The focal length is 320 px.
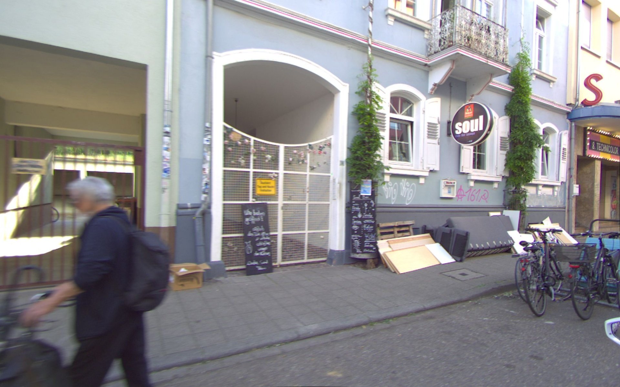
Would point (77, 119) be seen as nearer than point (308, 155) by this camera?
No

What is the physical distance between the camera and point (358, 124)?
21.5ft

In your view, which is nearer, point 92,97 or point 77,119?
point 92,97

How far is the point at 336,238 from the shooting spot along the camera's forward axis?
6.57 metres

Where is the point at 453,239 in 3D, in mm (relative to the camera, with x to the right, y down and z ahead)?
(3175, 937, 7147)

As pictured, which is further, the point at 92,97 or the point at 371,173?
the point at 92,97

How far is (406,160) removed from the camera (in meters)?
7.81

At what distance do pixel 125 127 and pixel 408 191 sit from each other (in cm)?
792

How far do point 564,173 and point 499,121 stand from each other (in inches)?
170

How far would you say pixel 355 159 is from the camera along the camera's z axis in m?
6.57

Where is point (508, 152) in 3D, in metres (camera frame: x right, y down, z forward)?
(5.82, -1.23, 9.41)

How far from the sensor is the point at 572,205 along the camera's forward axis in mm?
13041

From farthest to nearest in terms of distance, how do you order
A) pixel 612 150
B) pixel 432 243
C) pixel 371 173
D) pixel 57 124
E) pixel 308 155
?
pixel 612 150, pixel 57 124, pixel 308 155, pixel 432 243, pixel 371 173

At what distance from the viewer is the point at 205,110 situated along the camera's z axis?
5.15 m

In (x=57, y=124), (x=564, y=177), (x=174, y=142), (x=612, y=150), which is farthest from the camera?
(x=612, y=150)

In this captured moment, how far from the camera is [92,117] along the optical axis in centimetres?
865

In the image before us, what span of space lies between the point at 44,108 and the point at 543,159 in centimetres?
1538

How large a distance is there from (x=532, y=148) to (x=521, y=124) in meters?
1.81

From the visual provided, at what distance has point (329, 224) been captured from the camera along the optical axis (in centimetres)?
677

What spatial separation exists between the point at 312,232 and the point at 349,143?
2199 millimetres

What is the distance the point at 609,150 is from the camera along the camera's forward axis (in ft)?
43.3

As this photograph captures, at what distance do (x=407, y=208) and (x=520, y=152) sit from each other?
14.2ft

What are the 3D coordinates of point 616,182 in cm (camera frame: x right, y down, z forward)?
(1436, -60, 1502)
